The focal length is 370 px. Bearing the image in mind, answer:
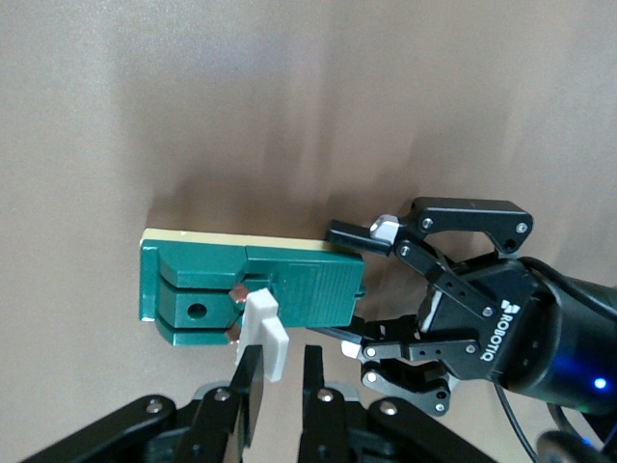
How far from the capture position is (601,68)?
0.747 ft

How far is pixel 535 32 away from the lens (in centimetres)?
20.9

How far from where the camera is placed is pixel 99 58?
16.7 centimetres

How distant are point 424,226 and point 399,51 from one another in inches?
3.67

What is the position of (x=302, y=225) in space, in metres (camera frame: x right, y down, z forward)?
(-0.005, -0.005, 0.222)

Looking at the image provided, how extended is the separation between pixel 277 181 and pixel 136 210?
0.08m

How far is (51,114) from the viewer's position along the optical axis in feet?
0.56

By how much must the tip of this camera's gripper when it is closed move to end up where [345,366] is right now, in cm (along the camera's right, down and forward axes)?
(3.6, 3.8, 10.9)

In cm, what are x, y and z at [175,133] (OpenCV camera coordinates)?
(-6.7, -5.0, 18.6)

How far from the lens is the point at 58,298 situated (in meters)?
0.20

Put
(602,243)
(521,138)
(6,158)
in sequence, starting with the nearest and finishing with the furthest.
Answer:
1. (6,158)
2. (521,138)
3. (602,243)

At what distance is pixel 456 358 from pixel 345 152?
5.27 inches

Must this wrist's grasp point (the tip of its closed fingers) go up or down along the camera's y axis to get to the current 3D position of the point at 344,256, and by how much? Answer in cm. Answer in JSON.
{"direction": "up", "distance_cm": 4.7}

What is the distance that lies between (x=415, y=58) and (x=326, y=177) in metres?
0.08

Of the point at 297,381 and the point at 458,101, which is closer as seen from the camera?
the point at 458,101

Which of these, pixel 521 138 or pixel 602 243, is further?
pixel 602 243

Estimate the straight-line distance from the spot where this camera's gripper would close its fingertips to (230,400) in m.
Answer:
0.05

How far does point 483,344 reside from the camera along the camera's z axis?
210mm

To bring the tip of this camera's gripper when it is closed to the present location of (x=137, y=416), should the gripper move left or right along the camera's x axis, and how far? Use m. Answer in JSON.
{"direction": "left", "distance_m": 0.039}

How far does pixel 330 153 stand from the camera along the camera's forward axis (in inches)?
8.22

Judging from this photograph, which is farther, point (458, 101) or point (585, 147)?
point (585, 147)

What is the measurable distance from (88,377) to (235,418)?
169 millimetres

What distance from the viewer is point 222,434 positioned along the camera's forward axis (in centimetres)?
9.4

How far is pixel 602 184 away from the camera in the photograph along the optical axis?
0.861 ft

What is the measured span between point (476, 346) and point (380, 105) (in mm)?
144

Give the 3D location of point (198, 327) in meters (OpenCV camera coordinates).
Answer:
(-0.054, 0.045, 0.178)

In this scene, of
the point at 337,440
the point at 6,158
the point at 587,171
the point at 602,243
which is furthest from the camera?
the point at 602,243
